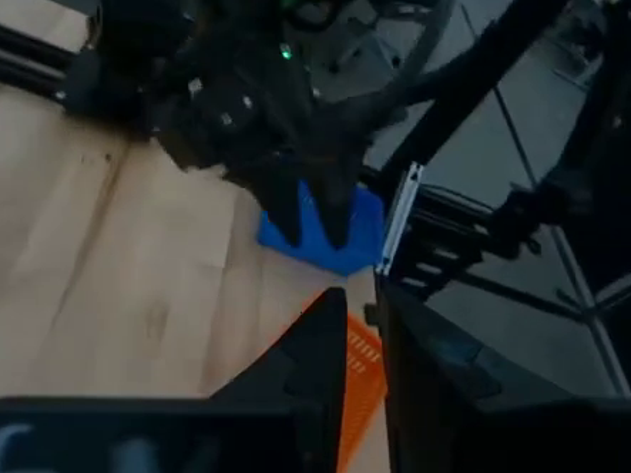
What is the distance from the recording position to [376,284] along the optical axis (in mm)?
592

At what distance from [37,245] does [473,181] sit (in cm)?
260.0

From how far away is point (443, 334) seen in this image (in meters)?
0.079

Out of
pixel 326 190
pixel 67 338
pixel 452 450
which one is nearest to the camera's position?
pixel 452 450

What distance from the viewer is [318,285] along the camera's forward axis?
1.829ft

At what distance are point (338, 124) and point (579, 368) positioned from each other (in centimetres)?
231.3

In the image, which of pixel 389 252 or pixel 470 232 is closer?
pixel 389 252

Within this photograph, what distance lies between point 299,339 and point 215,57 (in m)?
0.238

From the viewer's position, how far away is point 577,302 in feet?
8.008

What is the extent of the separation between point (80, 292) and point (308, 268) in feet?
0.819

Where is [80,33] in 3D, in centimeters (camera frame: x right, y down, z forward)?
(-32.2, -27.9, 63.3)

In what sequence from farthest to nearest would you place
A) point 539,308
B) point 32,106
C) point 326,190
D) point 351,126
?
point 539,308
point 32,106
point 326,190
point 351,126

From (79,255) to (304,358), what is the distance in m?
0.439

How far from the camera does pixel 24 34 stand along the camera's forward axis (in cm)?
56.4

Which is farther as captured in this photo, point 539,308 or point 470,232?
point 539,308

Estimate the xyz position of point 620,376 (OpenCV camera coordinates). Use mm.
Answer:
(1492, 687, 2200)

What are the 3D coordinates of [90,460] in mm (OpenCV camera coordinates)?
(-17, 17, 35)

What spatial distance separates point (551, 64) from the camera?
15.225 ft

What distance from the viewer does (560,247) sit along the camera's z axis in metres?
2.704

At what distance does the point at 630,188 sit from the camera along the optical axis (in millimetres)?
2304

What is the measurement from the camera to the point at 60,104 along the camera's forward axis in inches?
20.86

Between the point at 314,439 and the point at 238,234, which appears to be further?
the point at 238,234

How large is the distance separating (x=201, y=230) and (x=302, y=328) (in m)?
0.467
